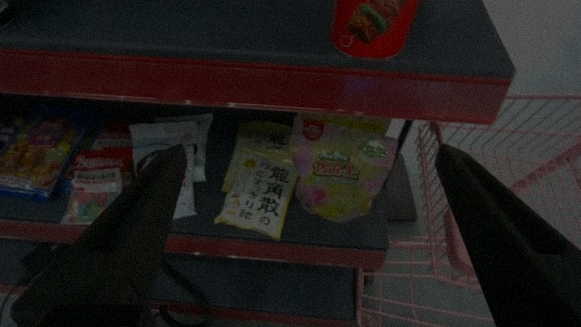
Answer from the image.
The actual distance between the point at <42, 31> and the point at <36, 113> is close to 0.537m.
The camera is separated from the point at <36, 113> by 0.750m.
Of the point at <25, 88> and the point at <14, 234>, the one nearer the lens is the point at <25, 88>.
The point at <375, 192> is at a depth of 0.583m.
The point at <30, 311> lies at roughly 0.060m from the camera.
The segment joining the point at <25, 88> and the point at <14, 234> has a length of 0.456m.
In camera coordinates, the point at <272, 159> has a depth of 0.681m.
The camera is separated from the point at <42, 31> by 0.334m.
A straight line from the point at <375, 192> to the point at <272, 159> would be 0.222m long.
